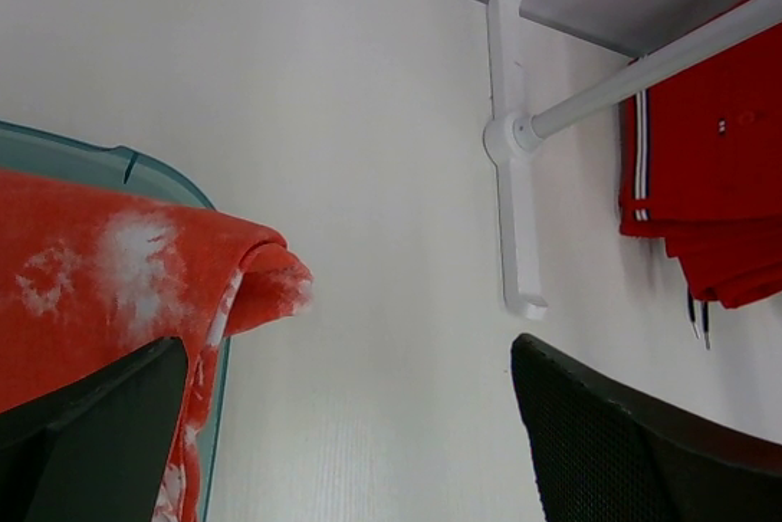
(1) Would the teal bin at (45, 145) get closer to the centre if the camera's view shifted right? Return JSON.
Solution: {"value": "no"}
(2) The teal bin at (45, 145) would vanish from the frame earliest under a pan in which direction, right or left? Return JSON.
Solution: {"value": "right"}
